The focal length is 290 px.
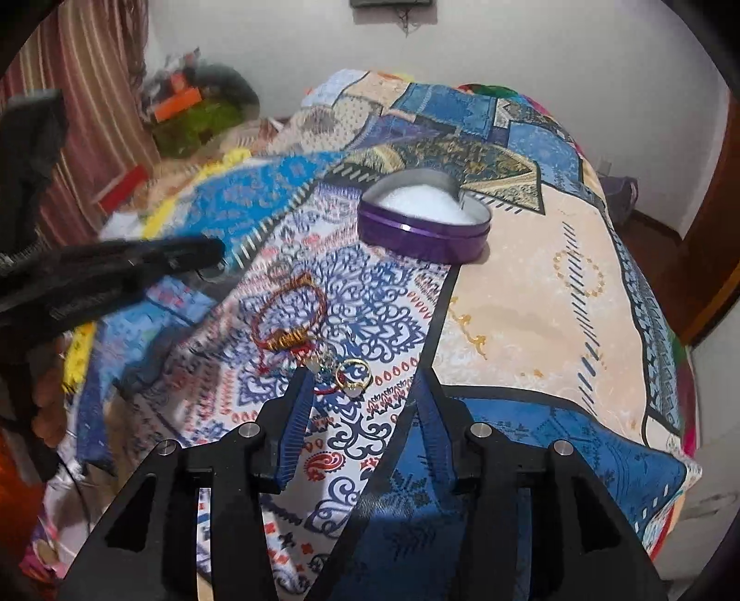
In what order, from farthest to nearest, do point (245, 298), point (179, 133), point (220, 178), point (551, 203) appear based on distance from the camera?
point (179, 133) > point (220, 178) > point (551, 203) > point (245, 298)

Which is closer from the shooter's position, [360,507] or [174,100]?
[360,507]

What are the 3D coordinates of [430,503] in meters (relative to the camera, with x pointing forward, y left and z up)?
(0.089, -0.027, -0.077)

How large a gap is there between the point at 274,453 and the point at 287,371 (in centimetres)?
8.6

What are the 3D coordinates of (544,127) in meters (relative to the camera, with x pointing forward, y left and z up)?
(0.508, -0.471, 0.455)

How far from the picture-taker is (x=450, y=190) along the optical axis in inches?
9.18

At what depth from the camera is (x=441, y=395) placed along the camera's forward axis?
9.5cm

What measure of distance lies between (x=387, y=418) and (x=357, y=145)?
0.555m

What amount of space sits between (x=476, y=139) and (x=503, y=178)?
336mm

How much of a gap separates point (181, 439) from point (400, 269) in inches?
6.67

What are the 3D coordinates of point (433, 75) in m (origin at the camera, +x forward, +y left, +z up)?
(1.058, -0.372, 1.164)

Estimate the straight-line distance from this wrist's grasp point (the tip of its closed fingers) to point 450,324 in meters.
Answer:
0.061

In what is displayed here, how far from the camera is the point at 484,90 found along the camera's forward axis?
0.588 meters

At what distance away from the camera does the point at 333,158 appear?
1.161 feet

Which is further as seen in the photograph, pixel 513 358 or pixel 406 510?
pixel 513 358

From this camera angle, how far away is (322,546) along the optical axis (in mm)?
78

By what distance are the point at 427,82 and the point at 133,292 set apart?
158.3 cm

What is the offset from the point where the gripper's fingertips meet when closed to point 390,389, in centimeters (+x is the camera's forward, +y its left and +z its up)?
(0.7, -1.4, -0.5)

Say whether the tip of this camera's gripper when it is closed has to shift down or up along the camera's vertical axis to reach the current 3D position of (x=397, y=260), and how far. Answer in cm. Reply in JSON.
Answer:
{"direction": "up", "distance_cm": 6.9}

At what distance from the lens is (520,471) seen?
0.060 metres

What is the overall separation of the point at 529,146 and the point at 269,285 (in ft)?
2.188

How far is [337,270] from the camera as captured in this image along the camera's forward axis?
0.201 meters

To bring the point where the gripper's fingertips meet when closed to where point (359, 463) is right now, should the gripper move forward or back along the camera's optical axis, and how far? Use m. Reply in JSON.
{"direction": "back", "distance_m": 0.021}

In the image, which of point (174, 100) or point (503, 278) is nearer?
point (503, 278)

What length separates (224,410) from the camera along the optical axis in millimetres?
130

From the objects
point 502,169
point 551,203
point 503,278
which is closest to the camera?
point 503,278

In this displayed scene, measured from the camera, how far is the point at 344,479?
0.102m
